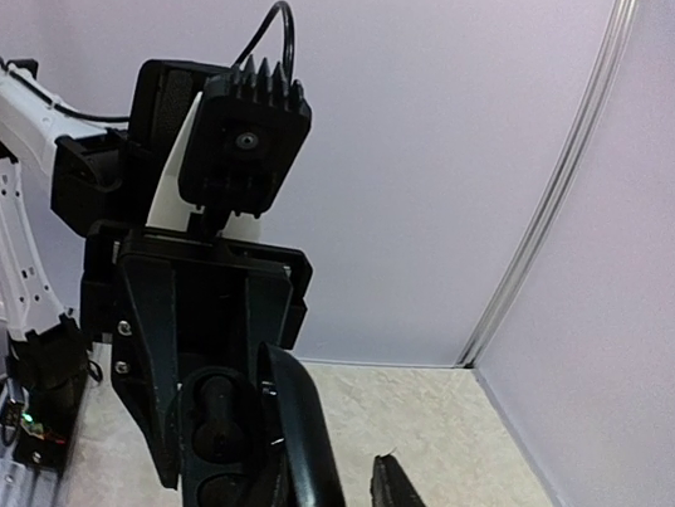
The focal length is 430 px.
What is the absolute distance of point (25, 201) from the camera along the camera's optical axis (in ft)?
1.757

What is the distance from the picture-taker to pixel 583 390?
615 mm

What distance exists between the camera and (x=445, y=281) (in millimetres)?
790

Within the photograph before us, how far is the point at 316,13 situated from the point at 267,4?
0.066m

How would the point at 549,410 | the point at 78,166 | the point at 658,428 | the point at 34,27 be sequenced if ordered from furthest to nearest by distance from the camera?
the point at 549,410, the point at 658,428, the point at 34,27, the point at 78,166

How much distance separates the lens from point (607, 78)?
24.63 inches

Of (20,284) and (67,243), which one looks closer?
(20,284)

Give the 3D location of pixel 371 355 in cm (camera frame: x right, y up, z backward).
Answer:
(6.8, -20.1, -83.3)

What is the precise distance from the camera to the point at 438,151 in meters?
0.656

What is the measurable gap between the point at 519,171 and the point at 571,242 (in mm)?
158

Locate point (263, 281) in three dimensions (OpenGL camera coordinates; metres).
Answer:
(-0.029, -0.011, -0.164)

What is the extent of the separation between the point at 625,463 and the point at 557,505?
0.142 meters

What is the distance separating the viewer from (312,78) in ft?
1.819

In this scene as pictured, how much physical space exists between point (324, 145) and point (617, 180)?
1.612 feet

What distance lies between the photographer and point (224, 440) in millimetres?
103

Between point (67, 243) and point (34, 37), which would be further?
point (67, 243)

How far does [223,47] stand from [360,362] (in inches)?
24.34

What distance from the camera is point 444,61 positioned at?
22.92 inches

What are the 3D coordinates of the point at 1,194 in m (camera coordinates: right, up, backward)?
(-0.346, 0.061, -0.346)

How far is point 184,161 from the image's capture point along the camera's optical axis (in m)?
0.138

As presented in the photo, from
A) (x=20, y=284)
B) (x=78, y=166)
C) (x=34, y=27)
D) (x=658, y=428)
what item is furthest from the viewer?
(x=658, y=428)

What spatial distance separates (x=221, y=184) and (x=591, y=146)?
0.746 metres

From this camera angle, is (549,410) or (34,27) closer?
(34,27)
